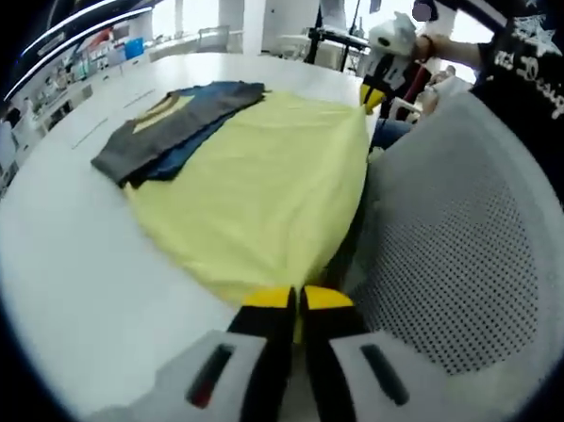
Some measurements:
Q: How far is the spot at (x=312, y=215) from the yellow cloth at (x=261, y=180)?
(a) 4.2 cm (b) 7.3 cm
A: b
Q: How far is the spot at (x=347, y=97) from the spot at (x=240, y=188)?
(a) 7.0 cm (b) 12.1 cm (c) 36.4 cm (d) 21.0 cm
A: c
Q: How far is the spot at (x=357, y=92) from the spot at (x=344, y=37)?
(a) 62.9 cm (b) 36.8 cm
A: b
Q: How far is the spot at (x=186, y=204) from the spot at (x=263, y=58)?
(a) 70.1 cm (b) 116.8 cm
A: a
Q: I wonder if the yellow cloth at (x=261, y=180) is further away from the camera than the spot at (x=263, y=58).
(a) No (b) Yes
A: a
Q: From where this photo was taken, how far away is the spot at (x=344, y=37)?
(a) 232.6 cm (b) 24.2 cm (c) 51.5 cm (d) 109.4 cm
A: c
